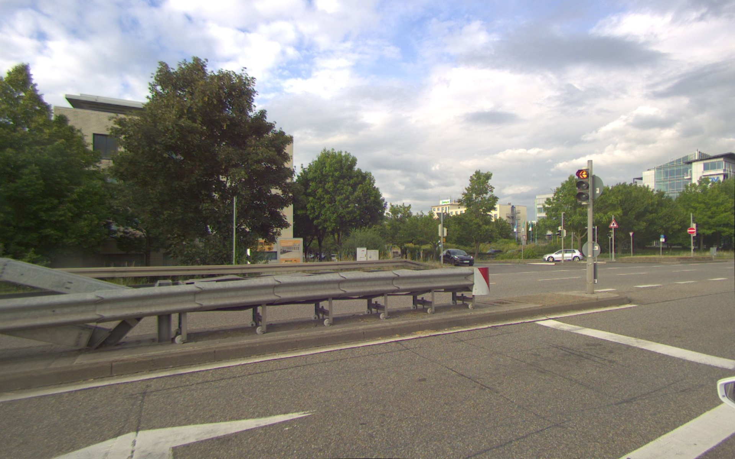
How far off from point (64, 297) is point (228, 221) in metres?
12.9

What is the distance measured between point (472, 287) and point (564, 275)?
10734 mm

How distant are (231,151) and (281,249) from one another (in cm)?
2316

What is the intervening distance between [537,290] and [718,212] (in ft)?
230

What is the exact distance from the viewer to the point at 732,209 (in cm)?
6370

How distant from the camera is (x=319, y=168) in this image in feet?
137

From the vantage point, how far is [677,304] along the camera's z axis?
27.9 ft

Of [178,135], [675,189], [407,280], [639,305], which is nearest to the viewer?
[407,280]

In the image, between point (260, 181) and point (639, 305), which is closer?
point (639, 305)

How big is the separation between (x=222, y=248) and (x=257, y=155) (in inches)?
163

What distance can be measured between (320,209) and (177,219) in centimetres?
2605

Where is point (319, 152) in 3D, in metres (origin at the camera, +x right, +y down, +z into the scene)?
(-5.71, -8.67, 42.60)

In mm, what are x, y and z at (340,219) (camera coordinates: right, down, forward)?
(-3469, -1430, 44596)

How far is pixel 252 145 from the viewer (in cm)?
1572

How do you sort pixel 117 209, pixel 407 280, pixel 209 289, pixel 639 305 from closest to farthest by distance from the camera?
pixel 209 289 → pixel 407 280 → pixel 639 305 → pixel 117 209

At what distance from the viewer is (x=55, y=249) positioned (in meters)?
20.5

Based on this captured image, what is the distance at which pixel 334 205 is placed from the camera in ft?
147

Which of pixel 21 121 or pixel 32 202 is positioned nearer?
pixel 32 202

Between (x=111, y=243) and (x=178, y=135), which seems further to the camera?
(x=111, y=243)

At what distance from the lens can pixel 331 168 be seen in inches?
1626

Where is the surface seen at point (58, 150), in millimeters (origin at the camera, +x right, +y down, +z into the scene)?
(-16426, -4119, 19858)

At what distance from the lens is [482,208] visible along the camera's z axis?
57.6 metres

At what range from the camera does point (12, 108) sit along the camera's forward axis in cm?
1927
